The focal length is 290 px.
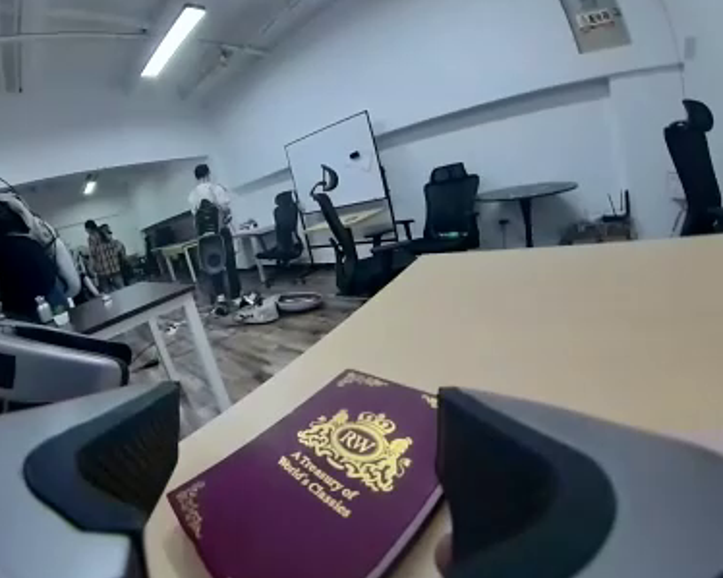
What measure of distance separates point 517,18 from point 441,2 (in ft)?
2.191

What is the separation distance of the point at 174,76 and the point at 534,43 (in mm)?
4378

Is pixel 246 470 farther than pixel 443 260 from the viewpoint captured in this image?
No

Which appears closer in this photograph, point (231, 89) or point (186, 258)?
point (231, 89)

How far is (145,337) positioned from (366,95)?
341.1cm

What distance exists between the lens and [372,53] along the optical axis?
7.632 ft

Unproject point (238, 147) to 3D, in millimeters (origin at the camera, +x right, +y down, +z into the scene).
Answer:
(-1786, -2099, 3735)

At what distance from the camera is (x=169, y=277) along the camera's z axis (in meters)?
4.920

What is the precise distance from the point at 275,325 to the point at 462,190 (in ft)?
6.540

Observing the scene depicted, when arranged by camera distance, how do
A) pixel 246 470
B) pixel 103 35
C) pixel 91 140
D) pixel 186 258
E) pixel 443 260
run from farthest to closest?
1. pixel 186 258
2. pixel 91 140
3. pixel 103 35
4. pixel 443 260
5. pixel 246 470

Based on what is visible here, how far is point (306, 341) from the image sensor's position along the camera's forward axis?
2.119 metres

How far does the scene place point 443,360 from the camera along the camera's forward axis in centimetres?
39.5

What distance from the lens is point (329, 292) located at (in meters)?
2.990

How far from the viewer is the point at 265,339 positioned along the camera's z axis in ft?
7.332

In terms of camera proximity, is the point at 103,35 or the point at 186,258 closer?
the point at 103,35

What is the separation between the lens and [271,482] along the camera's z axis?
19.9 centimetres

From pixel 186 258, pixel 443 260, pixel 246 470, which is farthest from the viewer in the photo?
pixel 186 258

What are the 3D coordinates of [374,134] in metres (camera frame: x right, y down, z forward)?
(0.172, -1.558, 2.728)

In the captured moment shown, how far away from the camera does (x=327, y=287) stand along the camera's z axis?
3185 mm

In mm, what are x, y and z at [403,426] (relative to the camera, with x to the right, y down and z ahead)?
(37, 115, 241)

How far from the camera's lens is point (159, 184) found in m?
4.532

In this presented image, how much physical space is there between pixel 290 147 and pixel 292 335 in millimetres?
2233

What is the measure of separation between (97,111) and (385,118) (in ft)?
12.201
